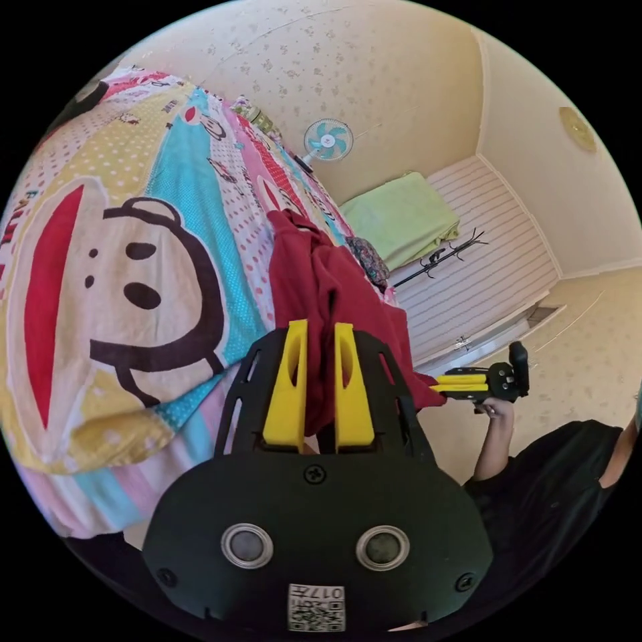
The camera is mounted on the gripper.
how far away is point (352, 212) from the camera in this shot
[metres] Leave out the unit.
2.261
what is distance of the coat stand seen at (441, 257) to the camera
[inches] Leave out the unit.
83.0
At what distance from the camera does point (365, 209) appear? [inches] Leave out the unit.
86.9
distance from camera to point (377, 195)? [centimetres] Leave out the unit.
214.9
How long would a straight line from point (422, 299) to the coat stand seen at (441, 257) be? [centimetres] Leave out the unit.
68.0
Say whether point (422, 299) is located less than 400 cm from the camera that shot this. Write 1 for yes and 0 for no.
1
